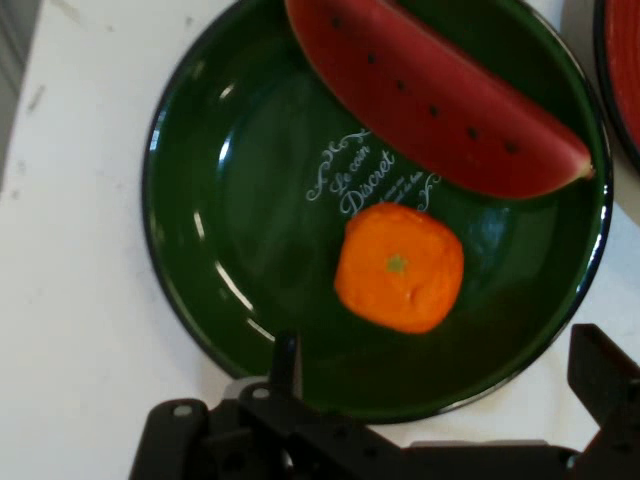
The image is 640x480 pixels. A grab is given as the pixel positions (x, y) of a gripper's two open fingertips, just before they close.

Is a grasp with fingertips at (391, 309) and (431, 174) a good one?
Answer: No

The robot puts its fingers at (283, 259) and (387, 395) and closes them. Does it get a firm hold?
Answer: No

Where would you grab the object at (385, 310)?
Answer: [[370, 186], [430, 350]]

